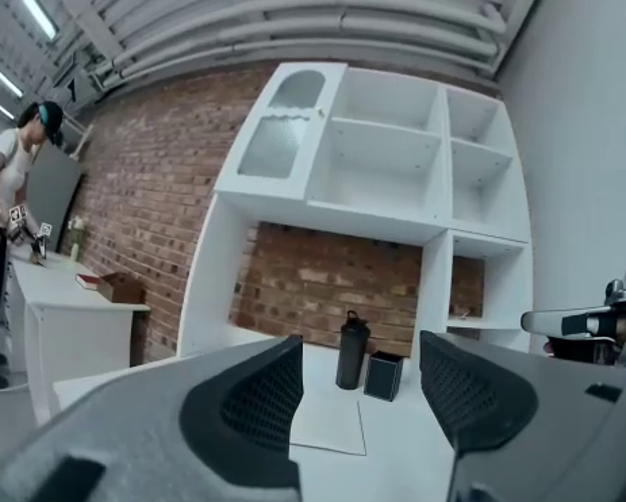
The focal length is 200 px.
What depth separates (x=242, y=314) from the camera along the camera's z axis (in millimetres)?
846

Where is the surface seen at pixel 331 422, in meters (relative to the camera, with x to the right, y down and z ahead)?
(0.024, 0.378, 0.383)

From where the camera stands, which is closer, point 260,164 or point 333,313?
point 260,164

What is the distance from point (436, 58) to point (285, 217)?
1.510 metres

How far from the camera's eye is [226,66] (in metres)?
1.287

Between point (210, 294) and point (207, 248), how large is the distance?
0.153m

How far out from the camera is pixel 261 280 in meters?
0.856

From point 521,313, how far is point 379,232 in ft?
1.667

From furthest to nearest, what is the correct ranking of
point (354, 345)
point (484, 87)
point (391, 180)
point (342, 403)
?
point (484, 87) > point (391, 180) > point (354, 345) > point (342, 403)

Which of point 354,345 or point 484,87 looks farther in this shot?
point 484,87

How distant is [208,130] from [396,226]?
49.14 inches

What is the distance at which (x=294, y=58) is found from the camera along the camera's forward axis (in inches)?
45.54

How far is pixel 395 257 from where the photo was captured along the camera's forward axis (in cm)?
76.4

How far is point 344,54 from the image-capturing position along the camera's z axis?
1.075m

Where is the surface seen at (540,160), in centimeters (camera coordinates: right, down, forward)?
(108.5, -43.7, 55.4)

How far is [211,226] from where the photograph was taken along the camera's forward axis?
0.616 metres

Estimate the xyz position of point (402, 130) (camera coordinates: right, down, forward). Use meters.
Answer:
(0.274, -0.390, 0.548)

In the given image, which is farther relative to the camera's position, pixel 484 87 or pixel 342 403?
pixel 484 87

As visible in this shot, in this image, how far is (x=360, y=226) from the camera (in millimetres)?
628

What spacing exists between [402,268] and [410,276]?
0.151 feet

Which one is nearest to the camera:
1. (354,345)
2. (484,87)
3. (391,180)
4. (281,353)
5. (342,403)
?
(281,353)

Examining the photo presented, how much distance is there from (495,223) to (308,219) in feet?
2.259

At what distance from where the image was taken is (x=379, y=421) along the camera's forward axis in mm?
386
